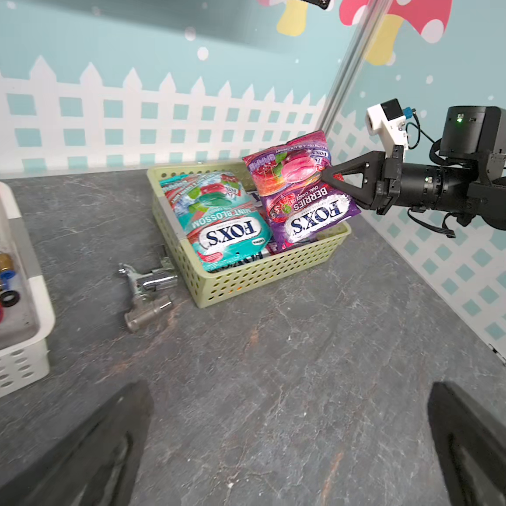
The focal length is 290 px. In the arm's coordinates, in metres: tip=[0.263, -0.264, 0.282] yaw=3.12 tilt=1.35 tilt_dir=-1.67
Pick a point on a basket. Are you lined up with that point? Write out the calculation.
Basket: at (259, 277)
Spot straight below the gripper: below the picture
Error right in the picture ~ 0.039 m
Error up in the picture ~ 0.260 m
Picture right, in the arm's axes = (cos(yaw), sin(yaw)) = (cos(3.12), sin(3.12)) = (-1.000, 0.022)
Picture up, in the arm's axes = (-sin(yaw), cos(yaw)) = (-0.022, -1.000)
Move = error right * picture right + error up * picture up = 0.039 * (-1.000, 0.022) + 0.260 * (-0.022, -1.000) = (-0.045, -0.259) m
Target = tip + move = (0.263, -0.264) + (-0.045, -0.259) = (0.218, -0.523) m
Length of the move = sqrt((-0.045)**2 + (-0.259)**2) = 0.263 m
Lined up (within 0.02 m)? 0.263 >= 0.02, so no
